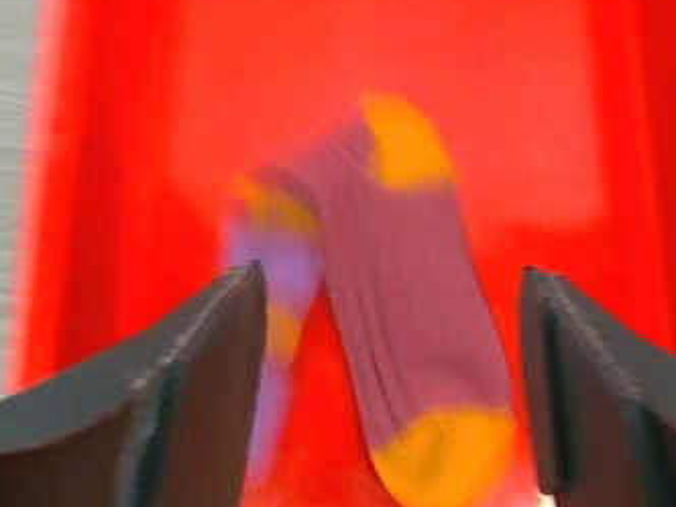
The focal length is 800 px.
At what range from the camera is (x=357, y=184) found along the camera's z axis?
379 mm

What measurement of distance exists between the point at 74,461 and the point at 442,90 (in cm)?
35.2

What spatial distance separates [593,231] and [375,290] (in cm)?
11.4

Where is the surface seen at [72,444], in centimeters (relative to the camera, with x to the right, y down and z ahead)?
(-2.3, 1.6, 7.2)

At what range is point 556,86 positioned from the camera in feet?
1.31

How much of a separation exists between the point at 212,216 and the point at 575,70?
0.20m

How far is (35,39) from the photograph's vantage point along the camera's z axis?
0.41 meters

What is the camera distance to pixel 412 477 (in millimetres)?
346

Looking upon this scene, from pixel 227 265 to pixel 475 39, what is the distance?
0.17 m

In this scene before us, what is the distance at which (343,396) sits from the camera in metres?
0.37

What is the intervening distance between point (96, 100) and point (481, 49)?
19.1 cm

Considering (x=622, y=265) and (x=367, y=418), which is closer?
(x=367, y=418)

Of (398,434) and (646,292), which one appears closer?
(398,434)

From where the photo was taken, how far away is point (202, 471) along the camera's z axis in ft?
0.36

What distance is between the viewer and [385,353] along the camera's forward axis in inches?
13.99

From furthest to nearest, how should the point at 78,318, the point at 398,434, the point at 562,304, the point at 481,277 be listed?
1. the point at 481,277
2. the point at 398,434
3. the point at 78,318
4. the point at 562,304

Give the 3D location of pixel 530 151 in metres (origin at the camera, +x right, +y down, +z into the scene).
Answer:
(0.097, -0.051, 0.392)

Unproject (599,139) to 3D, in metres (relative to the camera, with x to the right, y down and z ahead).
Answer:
(0.134, -0.058, 0.394)

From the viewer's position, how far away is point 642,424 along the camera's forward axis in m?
0.08

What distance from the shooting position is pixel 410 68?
1.320 feet

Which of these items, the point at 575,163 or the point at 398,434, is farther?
the point at 575,163

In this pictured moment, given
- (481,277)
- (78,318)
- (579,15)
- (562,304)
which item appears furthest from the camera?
(579,15)

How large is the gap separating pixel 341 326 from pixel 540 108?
0.15 m
